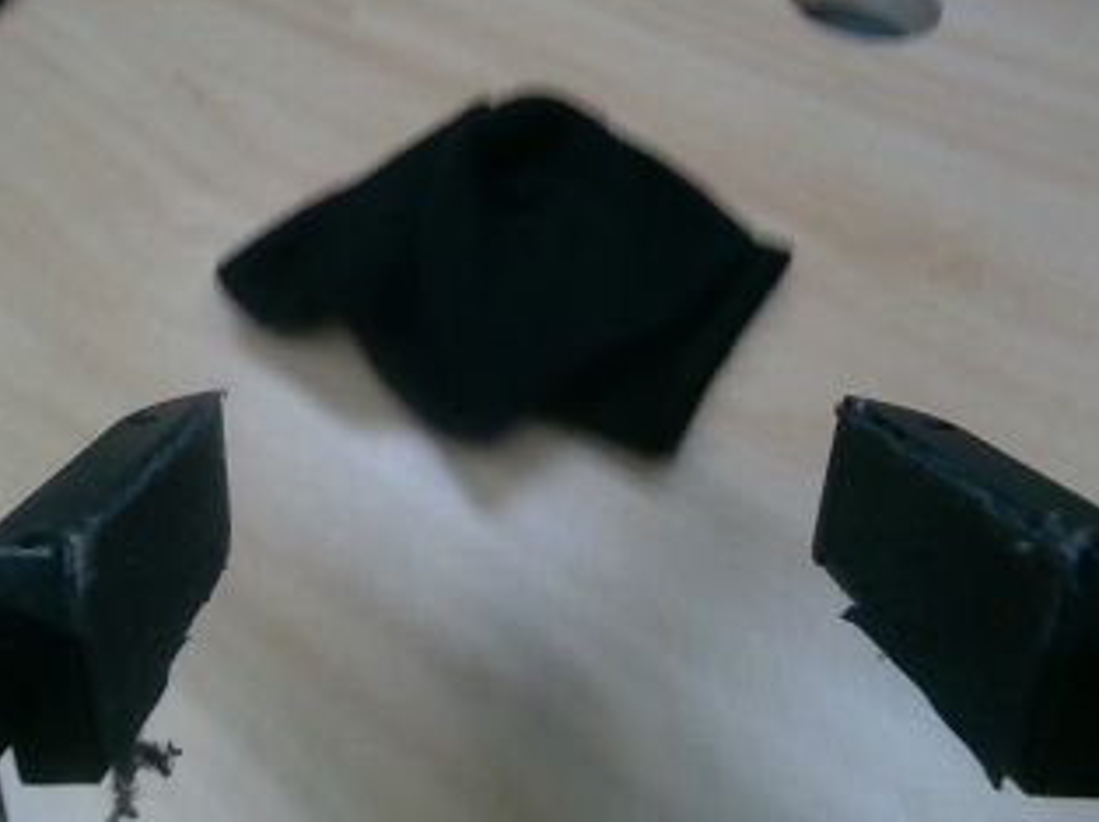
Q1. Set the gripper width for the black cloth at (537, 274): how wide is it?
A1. About 3.8 inches

